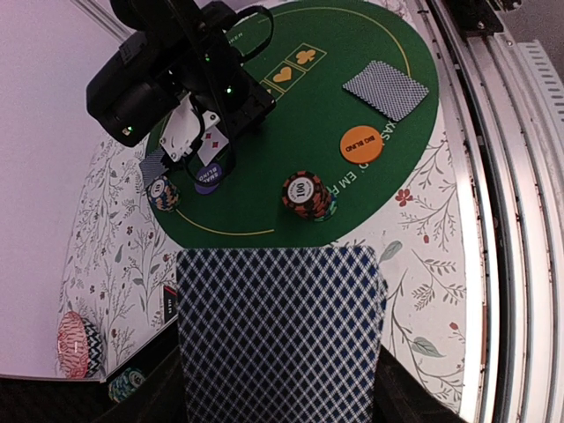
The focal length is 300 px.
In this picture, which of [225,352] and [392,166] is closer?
[225,352]

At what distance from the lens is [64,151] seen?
0.548m

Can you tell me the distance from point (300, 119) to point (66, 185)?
535 mm

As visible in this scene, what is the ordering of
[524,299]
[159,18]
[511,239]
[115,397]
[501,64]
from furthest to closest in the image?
[115,397]
[501,64]
[511,239]
[524,299]
[159,18]

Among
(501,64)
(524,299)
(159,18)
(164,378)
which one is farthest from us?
(501,64)

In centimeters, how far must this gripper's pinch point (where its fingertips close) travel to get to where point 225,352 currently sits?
2.4

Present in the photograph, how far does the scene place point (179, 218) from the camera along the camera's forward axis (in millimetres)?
409

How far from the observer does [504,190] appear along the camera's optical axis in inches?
9.47

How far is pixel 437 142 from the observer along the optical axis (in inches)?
11.32

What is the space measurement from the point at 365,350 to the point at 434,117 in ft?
0.989

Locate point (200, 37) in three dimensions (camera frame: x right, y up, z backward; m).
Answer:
(-0.060, 0.129, -0.198)

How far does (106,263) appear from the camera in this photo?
45.8 cm

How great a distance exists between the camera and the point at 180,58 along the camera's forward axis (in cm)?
20.4

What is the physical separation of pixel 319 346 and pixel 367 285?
22 millimetres

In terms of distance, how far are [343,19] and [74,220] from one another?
66.5 centimetres

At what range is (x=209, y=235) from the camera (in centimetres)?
37.5

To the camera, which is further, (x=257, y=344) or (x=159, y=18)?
(x=159, y=18)

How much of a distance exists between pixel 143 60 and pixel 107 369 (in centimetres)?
45.4

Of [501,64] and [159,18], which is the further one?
[501,64]

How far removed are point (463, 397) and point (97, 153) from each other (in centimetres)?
77.6

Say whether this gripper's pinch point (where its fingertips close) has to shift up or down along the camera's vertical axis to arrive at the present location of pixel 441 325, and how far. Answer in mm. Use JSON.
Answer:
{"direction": "down", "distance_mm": 55}

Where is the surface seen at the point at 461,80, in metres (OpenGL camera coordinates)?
(0.238, 0.166, -0.320)

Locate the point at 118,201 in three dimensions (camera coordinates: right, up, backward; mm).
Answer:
(-295, 11, -498)

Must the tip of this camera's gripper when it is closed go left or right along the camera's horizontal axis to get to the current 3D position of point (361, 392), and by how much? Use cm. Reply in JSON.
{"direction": "right", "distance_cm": 2.3}

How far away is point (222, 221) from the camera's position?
372 mm

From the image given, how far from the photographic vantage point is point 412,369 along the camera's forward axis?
0.228 metres

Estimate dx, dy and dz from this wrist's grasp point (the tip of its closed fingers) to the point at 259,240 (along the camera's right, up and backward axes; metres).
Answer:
(-0.023, 0.014, -0.247)
